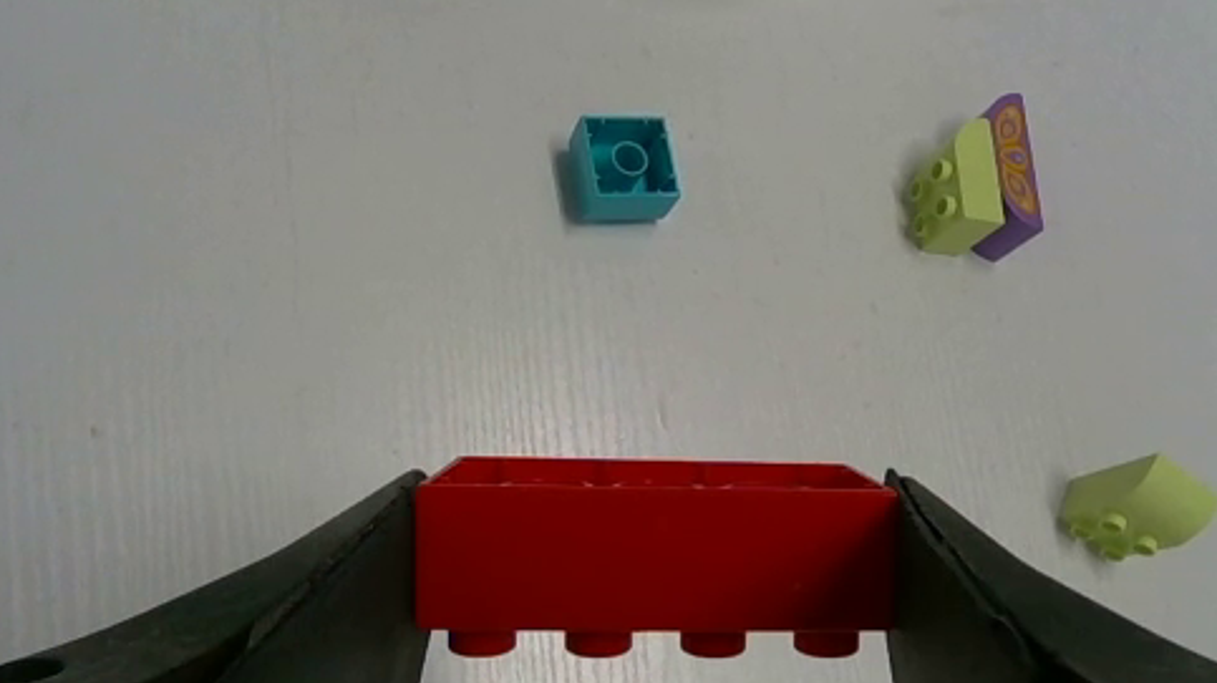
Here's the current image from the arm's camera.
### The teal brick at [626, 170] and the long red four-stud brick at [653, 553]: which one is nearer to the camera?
The long red four-stud brick

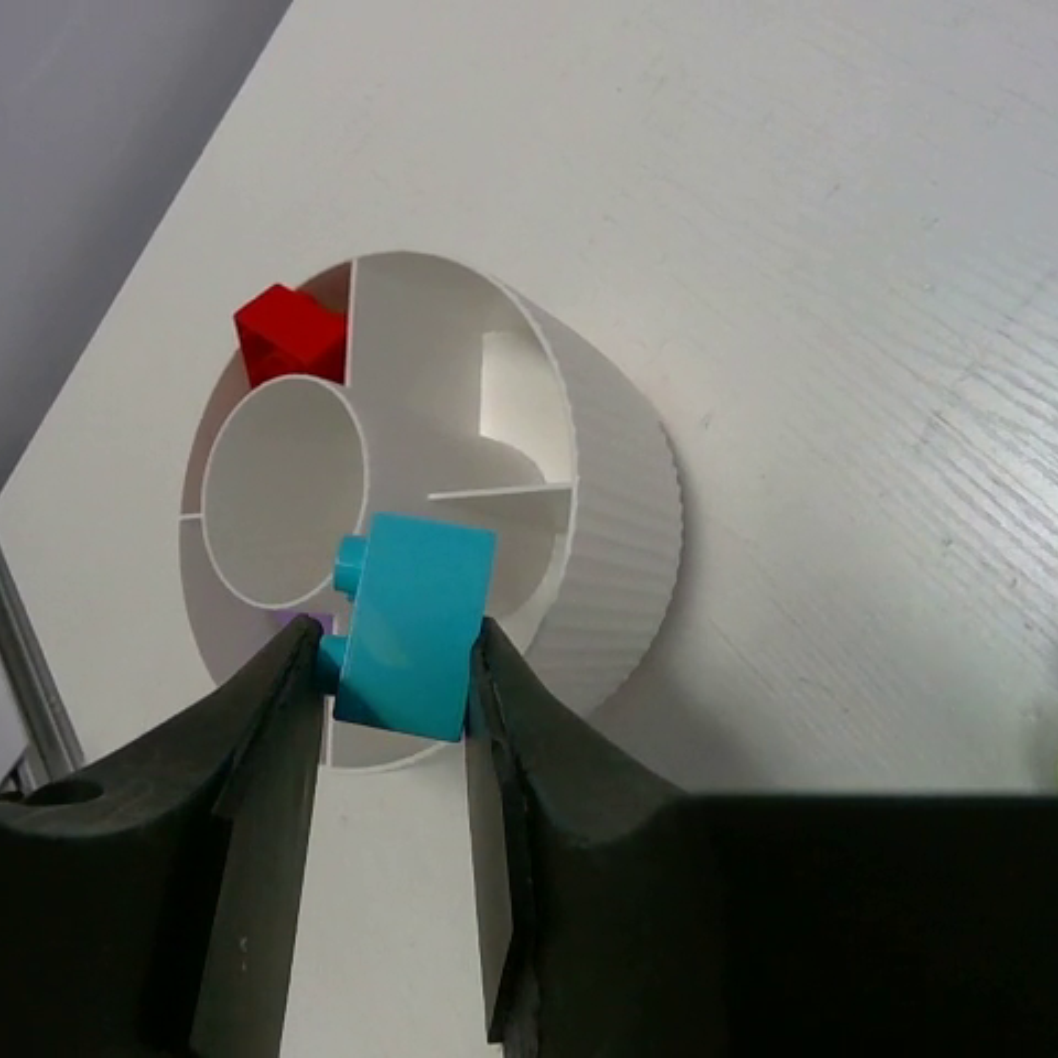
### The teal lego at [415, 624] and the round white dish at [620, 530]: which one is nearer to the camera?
The teal lego

